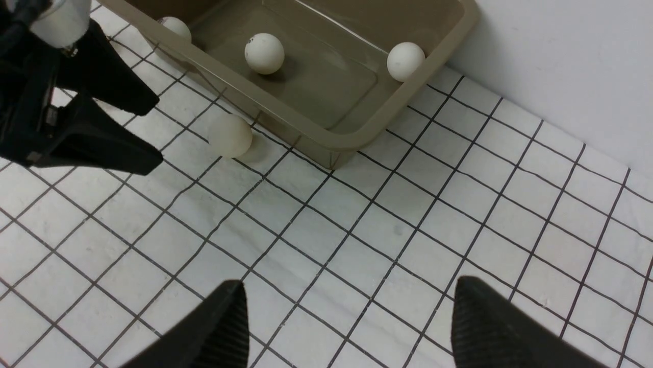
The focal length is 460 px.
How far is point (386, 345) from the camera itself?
1.204 ft

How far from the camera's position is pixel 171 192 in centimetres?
41.8

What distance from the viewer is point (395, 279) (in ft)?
1.294

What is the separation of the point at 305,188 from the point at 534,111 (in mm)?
260

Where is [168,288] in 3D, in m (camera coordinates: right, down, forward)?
(-0.136, 0.077, 0.375)

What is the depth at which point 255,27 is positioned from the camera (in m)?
0.528

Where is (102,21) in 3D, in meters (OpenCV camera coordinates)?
(-0.259, -0.189, 0.515)

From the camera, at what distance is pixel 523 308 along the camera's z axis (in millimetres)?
392

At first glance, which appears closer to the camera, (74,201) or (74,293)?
(74,293)

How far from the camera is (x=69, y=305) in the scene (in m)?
0.363

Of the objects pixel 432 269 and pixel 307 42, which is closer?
pixel 432 269

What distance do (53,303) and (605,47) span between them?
1.650 ft

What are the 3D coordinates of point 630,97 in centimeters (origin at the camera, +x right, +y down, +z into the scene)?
(26.6, -8.5, 42.0)

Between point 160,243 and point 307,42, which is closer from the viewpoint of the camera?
point 160,243

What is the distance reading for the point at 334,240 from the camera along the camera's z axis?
16.05 inches

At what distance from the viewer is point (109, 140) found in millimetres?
296

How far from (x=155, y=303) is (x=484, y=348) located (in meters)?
0.327

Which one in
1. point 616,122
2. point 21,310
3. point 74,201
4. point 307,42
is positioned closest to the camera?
point 21,310

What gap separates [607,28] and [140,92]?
0.387 m

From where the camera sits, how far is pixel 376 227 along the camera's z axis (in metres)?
0.418

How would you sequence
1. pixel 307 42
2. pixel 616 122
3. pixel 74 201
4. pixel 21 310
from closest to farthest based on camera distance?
pixel 21 310
pixel 74 201
pixel 616 122
pixel 307 42

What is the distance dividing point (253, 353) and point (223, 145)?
19.3 cm

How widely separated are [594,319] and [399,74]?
0.289m
